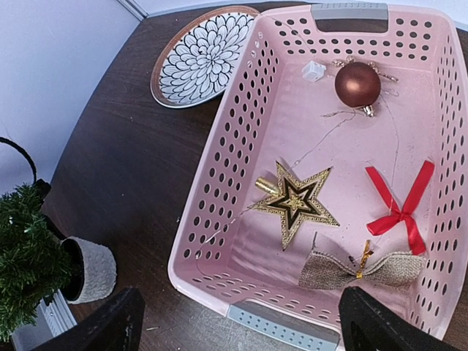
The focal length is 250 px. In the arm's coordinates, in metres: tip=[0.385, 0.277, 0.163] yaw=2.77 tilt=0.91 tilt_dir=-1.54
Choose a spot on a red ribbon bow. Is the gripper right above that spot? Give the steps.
Red ribbon bow: pixel (379, 227)
Going straight down, the gripper lands at: (309, 284)
Gap right in the image ≈ 0.068 m
Gap up in the image ≈ 0.044 m
Image right, in the arm's axes = (cos(yaw), sin(yaw)) = (cos(2.77), sin(2.77)) = (-0.932, 0.363)
Image up, in the arm's axes = (-sin(yaw), cos(yaw)) = (-0.363, -0.932)
Move = gap right × image right + gap up × image up = 0.068 × (-0.932, 0.363) + 0.044 × (-0.363, -0.932) = (-0.079, -0.016) m
New position = tip + move = (0.385, 0.277) + (-0.079, -0.016) = (0.306, 0.261) m
Distance to move = √((-0.079)² + (-0.016)²) = 0.081 m
Lined up (within 0.02 m)? 0.081 ≥ 0.02, so no
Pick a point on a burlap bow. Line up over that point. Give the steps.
Burlap bow: pixel (324, 273)
Going straight down, the gripper lands at: (309, 284)
Gap right in the image ≈ 0.014 m
Gap up in the image ≈ 0.009 m
Image right, in the arm's axes = (cos(yaw), sin(yaw)) = (cos(2.77), sin(2.77)) = (-0.932, 0.363)
Image up, in the arm's axes = (-sin(yaw), cos(yaw)) = (-0.363, -0.932)
Move = gap right × image right + gap up × image up = 0.014 × (-0.932, 0.363) + 0.009 × (-0.363, -0.932) = (-0.016, -0.003) m
New position = tip + move = (0.385, 0.277) + (-0.016, -0.003) = (0.369, 0.274) m
Distance to move = √((-0.016)² + (-0.003)²) = 0.016 m
Lined up before the move (within 0.02 m)? 0.016 < 0.02, so yes
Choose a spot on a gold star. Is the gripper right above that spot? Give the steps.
Gold star: pixel (293, 200)
Going straight down, the gripper lands at: (309, 284)
Gap right in the image ≈ -0.011 m
Gap up in the image ≈ 0.084 m
Image right, in the arm's axes = (cos(yaw), sin(yaw)) = (cos(2.77), sin(2.77)) = (-0.932, 0.363)
Image up, in the arm's axes = (-sin(yaw), cos(yaw)) = (-0.363, -0.932)
Move = gap right × image right + gap up × image up = -0.011 × (-0.932, 0.363) + 0.084 × (-0.363, -0.932) = (-0.020, -0.082) m
New position = tip + move = (0.385, 0.277) + (-0.020, -0.082) = (0.365, 0.195) m
Distance to move = √((-0.020)² + (-0.082)²) = 0.084 m
Lined up (within 0.02 m)? 0.084 ≥ 0.02, so no
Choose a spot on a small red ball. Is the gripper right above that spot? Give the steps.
Small red ball: pixel (356, 80)
Going straight down, the gripper lands at: (309, 284)
Gap right in the image ≈ 0.077 m
Gap up in the image ≈ 0.176 m
Image right, in the arm's axes = (cos(yaw), sin(yaw)) = (cos(2.77), sin(2.77)) = (-0.932, 0.363)
Image up, in the arm's axes = (-sin(yaw), cos(yaw)) = (-0.363, -0.932)
Move = gap right × image right + gap up × image up = 0.077 × (-0.932, 0.363) + 0.176 × (-0.363, -0.932) = (-0.136, -0.136) m
New position = tip + move = (0.385, 0.277) + (-0.136, -0.136) = (0.249, 0.141) m
Distance to move = √((-0.136)² + (-0.136)²) = 0.192 m
Lined up (within 0.02 m)? 0.192 ≥ 0.02, so no
